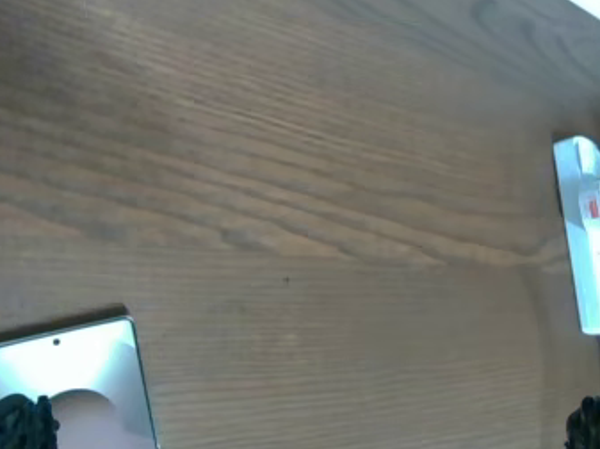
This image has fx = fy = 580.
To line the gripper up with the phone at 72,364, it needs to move 11.4 centimetres left.
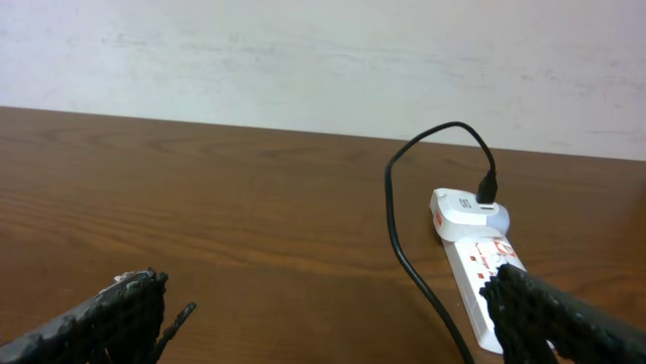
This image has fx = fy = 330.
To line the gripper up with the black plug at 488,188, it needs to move 16.9 centimetres right.
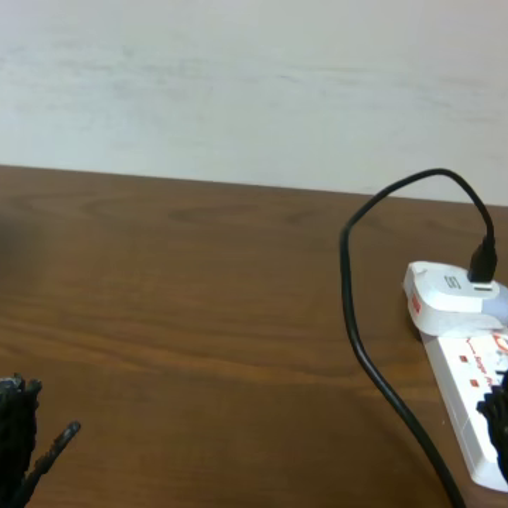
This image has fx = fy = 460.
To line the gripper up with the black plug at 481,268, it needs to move 16.6 centimetres right.
